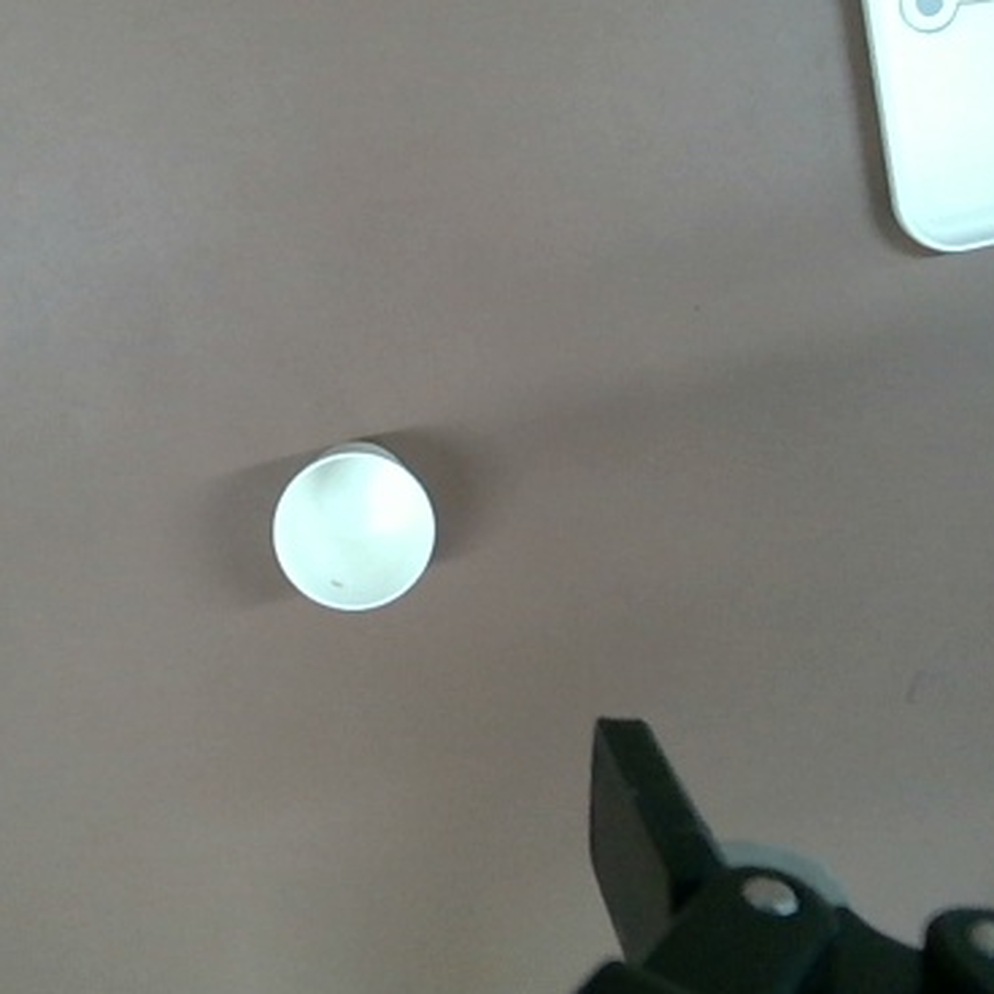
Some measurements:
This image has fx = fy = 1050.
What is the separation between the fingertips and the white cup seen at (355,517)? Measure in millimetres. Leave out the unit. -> 348
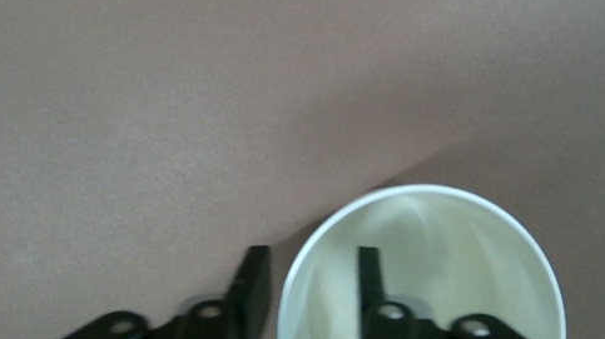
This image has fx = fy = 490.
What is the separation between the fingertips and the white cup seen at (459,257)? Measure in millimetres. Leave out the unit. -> 70
